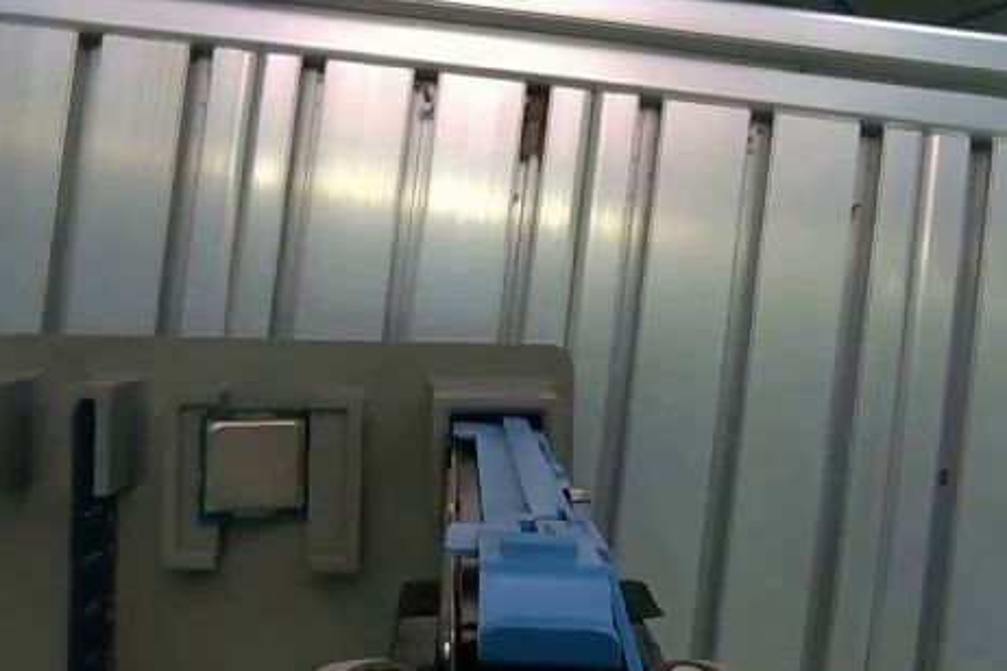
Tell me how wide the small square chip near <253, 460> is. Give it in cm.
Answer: The small square chip near <253, 460>: about 3.2 cm.
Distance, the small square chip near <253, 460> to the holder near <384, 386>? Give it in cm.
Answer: About 4.9 cm.
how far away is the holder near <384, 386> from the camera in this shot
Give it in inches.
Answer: That's 11.5 in.
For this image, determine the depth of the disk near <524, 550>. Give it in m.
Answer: 0.125 m from the camera.
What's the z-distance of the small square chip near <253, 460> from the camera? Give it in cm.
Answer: About 28.4 cm from the camera.
